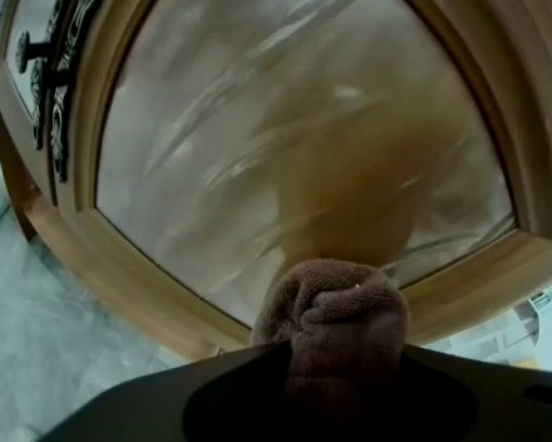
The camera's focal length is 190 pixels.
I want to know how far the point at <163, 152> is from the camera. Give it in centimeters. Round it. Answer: Approximately 11 centimeters
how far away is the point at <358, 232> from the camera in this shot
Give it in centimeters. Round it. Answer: Approximately 9 centimeters
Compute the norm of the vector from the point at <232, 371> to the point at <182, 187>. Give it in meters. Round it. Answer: Approximately 0.10 meters
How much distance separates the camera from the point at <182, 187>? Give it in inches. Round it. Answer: Approximately 4 inches
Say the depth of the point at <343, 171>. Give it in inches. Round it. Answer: Approximately 3 inches
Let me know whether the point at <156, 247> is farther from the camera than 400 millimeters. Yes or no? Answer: No
